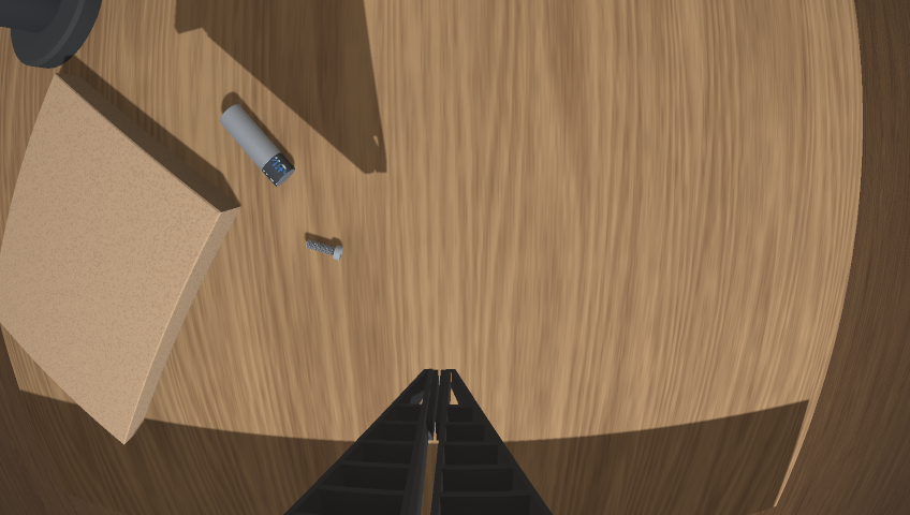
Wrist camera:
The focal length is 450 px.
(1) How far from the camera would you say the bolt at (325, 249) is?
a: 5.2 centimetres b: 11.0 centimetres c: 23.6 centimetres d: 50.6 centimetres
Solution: c
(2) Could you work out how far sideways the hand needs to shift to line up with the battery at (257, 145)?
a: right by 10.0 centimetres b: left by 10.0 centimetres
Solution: b
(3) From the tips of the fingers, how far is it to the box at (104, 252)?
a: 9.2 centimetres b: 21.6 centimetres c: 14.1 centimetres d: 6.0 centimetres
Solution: b
